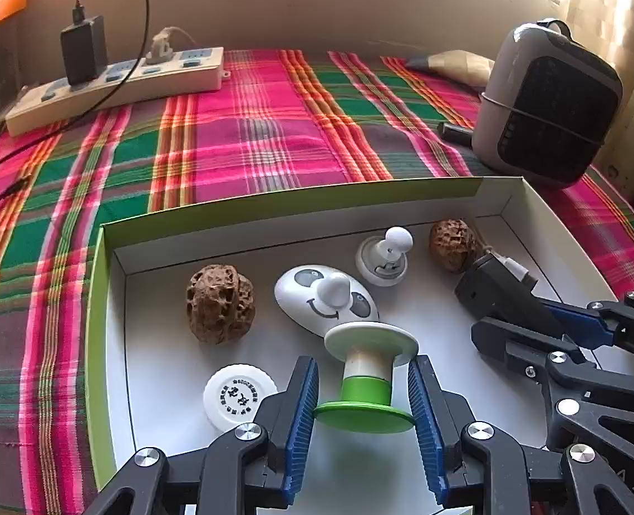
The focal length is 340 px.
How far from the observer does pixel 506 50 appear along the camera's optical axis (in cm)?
19.1

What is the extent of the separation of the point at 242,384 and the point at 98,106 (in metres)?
0.313

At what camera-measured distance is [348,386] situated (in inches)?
4.05

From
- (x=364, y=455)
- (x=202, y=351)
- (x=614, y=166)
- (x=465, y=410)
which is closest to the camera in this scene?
(x=465, y=410)

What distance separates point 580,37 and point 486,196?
43.7cm

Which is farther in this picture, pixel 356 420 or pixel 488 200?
pixel 488 200

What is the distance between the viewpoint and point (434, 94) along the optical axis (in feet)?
1.172

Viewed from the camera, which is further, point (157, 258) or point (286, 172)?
point (286, 172)

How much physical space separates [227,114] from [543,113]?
0.250 metres

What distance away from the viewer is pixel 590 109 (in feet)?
0.607

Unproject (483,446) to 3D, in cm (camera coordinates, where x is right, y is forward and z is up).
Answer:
(3.8, 6.4, -4.4)

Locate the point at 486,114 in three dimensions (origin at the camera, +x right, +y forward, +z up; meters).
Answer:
(0.127, 0.226, 0.114)

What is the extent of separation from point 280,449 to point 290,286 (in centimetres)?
7.1

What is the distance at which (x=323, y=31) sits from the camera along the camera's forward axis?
1.435 feet

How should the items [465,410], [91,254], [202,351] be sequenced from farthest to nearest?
[91,254]
[202,351]
[465,410]

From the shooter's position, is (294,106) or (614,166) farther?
(614,166)

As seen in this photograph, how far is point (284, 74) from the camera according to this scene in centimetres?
33.7

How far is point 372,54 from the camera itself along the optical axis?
0.434 meters

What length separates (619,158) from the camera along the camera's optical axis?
0.587 m

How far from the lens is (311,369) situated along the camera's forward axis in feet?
0.352

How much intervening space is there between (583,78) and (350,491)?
0.294 metres

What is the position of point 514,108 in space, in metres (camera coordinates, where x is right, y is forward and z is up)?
(0.140, 0.204, 0.113)

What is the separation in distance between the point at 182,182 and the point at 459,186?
16.7 centimetres
